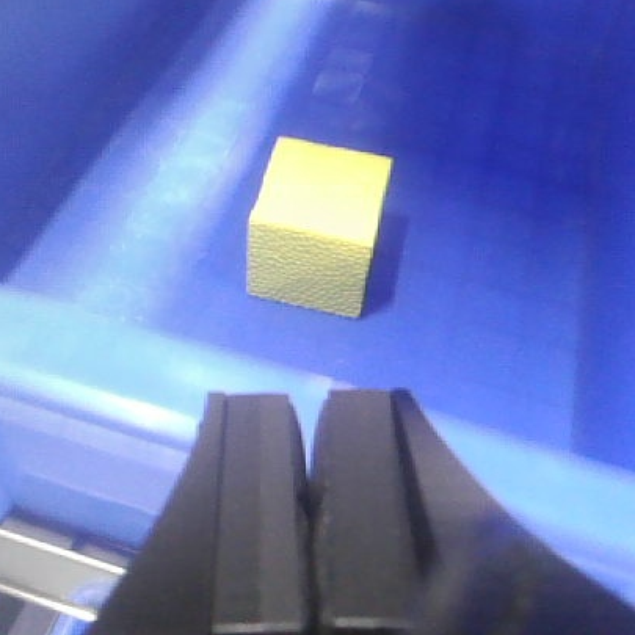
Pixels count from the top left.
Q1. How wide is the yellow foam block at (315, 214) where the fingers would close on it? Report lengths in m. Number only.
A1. 0.059

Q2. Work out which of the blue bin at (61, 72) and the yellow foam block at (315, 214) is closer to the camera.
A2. yellow foam block

